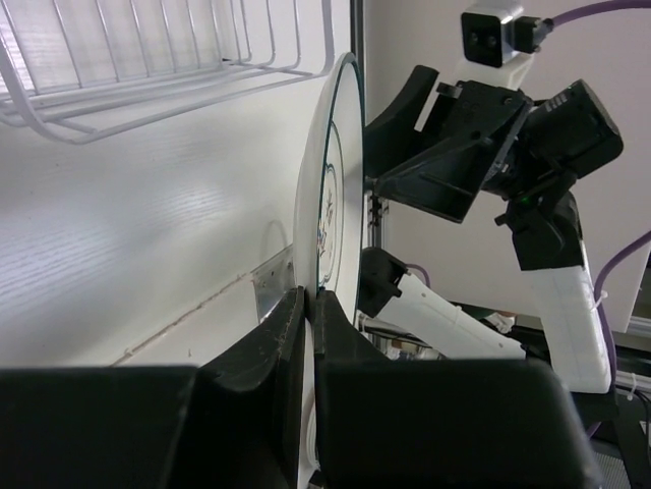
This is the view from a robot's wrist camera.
Checking: how far is the spot at pixel [280, 94] from my camera right now in millimetres? No need to be exact. Number only.

526

I need the actual distance from the spot at pixel [470, 155] to the spot at pixel [177, 73], not the on-screen one. [millimetres] No need to be exact. Number only.

277

Depth of the spot at pixel [60, 221] from the viewer in millimetres? No need to be exact. Number only.

296

Give me the direct distance from the spot at pixel [492, 130] to the spot at pixel [60, 221]. [millimetres] No need to be exact. Number only.

324

Is the spot at pixel [74, 329] nearer the camera than the spot at pixel [631, 267], or is it the reverse?

spot at pixel [74, 329]

What distance separates the spot at pixel [492, 130] from the camera in millimetres? No need to be exact. Number only.

280

Which of the spot at pixel [177, 73] and the spot at pixel [470, 155] is the camera farther from?

spot at pixel [177, 73]

